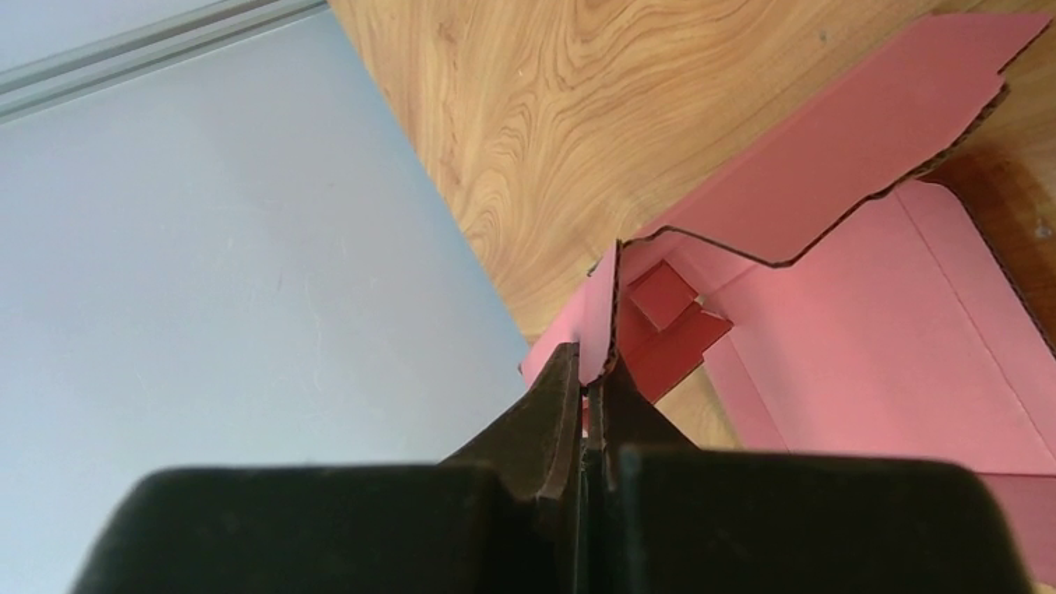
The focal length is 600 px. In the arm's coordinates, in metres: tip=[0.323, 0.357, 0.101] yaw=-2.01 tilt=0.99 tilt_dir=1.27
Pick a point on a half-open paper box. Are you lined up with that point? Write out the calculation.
Half-open paper box: pixel (812, 280)
Where the gripper would land if lowered straight down: (816, 211)
Offset right in the image ≈ 0.011 m
Offset up in the image ≈ -0.018 m
Image right, in the arm's axes = (cos(yaw), sin(yaw)) = (cos(-2.01), sin(-2.01)) = (-0.425, -0.905)
Image up, in the arm's axes = (-sin(yaw), cos(yaw)) = (0.905, -0.425)
Move = offset right × image right + offset up × image up = 0.011 × (-0.425, -0.905) + (-0.018) × (0.905, -0.425) = (-0.021, -0.002) m
Goal = tip + move = (0.323, 0.357) + (-0.021, -0.002) = (0.302, 0.355) m
Length of the move = √((-0.021)² + (-0.002)²) = 0.021 m
Lined up (within 0.02 m)? 0.021 ≥ 0.02, so no
